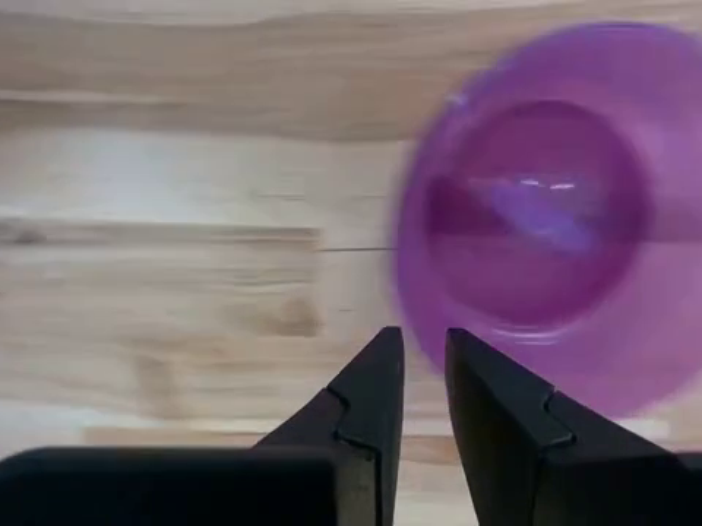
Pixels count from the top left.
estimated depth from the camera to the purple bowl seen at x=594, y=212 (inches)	7.1
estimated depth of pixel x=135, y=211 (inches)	7.1
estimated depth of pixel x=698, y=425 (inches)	8.3
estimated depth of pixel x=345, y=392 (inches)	2.8
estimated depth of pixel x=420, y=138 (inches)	6.7
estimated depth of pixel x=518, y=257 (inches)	7.2
